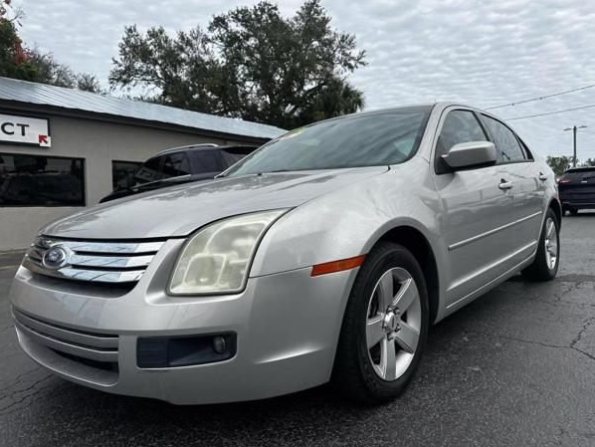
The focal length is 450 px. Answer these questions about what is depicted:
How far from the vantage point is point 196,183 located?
2715mm

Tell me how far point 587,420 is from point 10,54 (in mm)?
25355

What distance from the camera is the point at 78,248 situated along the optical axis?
1.89 metres

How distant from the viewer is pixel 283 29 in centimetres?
3350

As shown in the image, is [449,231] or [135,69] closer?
[449,231]

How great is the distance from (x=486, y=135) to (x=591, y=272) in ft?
8.82

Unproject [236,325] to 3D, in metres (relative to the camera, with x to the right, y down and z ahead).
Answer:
(-0.22, 0.37, 1.62)

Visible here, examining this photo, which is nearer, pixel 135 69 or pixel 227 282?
pixel 227 282

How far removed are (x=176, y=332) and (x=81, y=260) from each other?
59cm

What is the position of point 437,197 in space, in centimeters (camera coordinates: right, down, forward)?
(77, -14, 247)

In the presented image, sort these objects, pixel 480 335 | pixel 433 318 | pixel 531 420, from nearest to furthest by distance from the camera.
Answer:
pixel 531 420 < pixel 433 318 < pixel 480 335

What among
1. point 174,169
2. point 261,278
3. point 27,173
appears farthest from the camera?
point 27,173

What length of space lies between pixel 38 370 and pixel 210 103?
33767mm

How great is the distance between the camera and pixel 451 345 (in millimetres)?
2846

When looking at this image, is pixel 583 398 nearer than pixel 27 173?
Yes

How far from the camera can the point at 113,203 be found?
2.35 metres

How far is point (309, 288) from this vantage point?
174 centimetres

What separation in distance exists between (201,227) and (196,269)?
0.17 metres

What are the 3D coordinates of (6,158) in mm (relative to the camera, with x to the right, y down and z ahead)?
(-5982, -1330, 9085)

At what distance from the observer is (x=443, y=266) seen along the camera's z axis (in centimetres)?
245

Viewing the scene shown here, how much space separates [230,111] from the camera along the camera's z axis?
3460 centimetres

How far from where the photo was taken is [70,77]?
36.9 meters

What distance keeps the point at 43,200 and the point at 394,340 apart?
9735 millimetres
